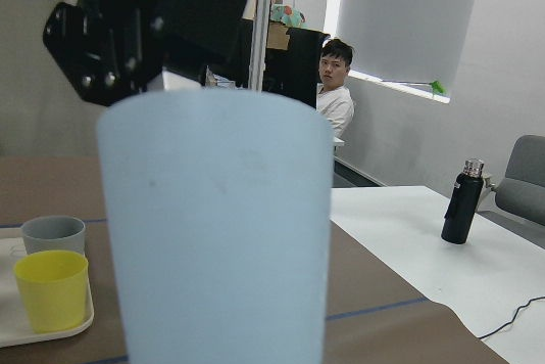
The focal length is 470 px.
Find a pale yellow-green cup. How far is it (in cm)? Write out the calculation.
Position in the image: (51, 276)
Endpoints: (51, 251), (51, 331)
Apparent span = 331 - 251 = 80 px
Physical span: about 9.7 cm
Depth = focal length * physical span / apparent span = 470 * 9.7 / 80 = 57.0 cm
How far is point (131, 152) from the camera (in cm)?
16.8
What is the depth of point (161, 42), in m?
0.208
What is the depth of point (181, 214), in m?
0.166
